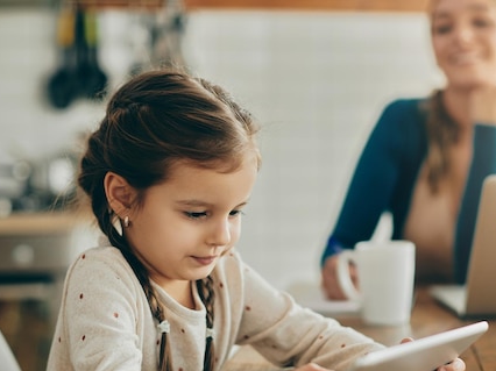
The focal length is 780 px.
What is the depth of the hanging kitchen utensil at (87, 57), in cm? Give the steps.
Endpoints: (81, 5), (80, 96)
True size ~ 37.5 cm
Size in the image = sqrt((81 - 80)**2 + (96 - 5)**2) = 91 px
Distance = focal length * true size / size in the image = 780 * 37.5 / 91 = 321.4 cm
